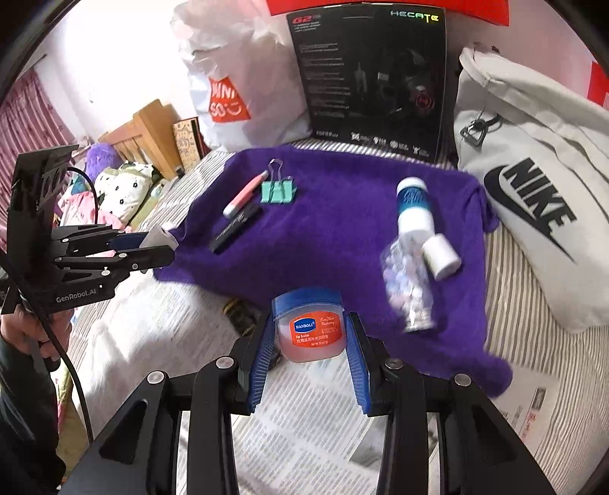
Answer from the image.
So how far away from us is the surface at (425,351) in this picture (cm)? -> It's 13.6cm away.
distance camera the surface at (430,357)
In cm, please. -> That's 13.6cm.
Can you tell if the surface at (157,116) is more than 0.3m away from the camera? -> yep
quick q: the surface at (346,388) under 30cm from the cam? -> yep
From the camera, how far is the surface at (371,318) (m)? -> Somewhere near 0.187m.
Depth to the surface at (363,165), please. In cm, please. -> 26.7cm or so.
